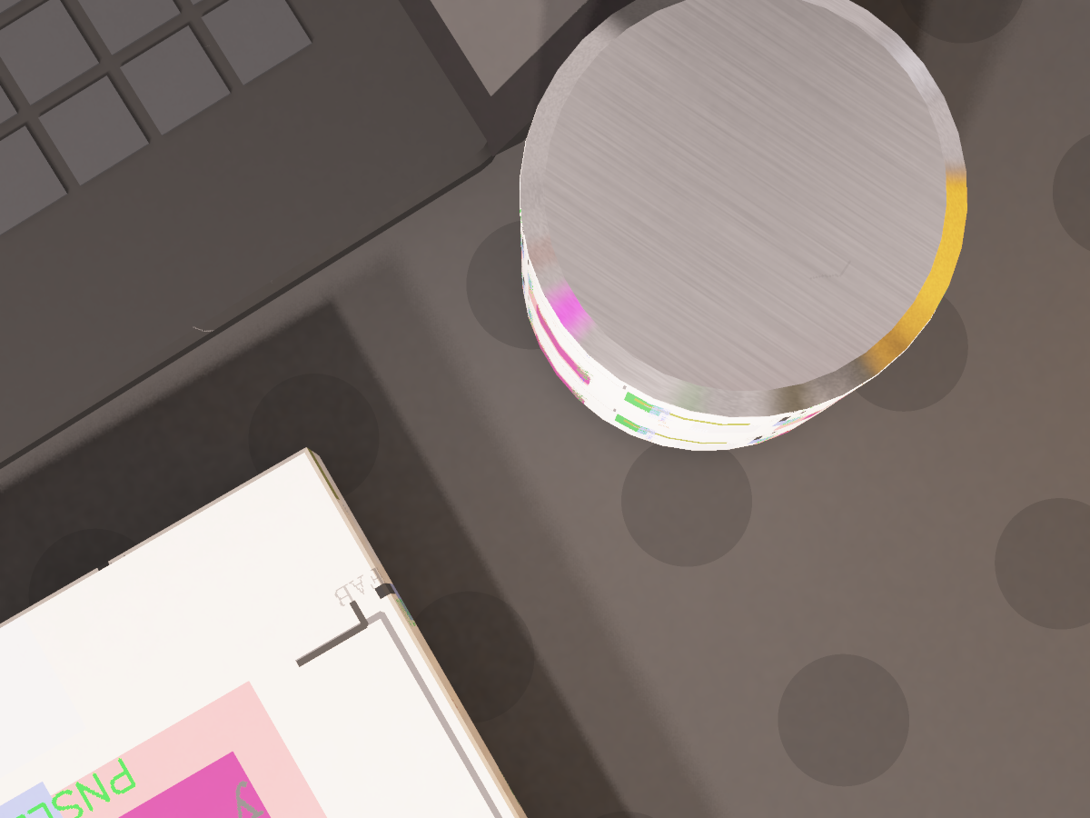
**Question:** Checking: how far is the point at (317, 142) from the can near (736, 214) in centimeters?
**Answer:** 12.7 centimetres

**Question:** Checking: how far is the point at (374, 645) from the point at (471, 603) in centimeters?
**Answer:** 3.9 centimetres

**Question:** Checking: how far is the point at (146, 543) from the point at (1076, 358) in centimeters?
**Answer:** 19.0 centimetres

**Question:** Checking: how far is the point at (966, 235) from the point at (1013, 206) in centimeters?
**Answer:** 1.1 centimetres

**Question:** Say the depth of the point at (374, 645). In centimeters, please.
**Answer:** 52.9 centimetres

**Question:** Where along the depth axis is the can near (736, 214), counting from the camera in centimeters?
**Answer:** 45.9 centimetres

